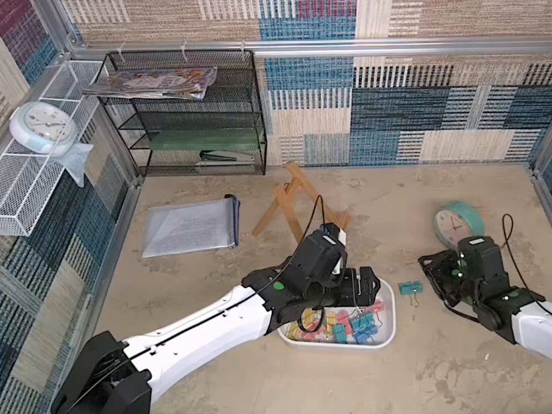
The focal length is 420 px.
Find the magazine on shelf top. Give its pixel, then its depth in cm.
(140, 82), 88.4 cm
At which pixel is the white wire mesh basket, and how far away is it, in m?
(10, 200), 0.714 m
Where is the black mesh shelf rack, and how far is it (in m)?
(221, 132), 1.122 m
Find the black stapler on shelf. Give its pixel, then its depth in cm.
(209, 155), 112.8 cm
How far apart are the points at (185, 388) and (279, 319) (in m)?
0.401
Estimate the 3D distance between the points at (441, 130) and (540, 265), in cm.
43.4
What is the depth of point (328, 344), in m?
0.870
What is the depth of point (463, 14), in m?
0.921
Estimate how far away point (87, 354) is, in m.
0.447
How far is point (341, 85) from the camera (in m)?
1.064
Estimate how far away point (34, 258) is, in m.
0.837
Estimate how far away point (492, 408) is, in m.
0.824
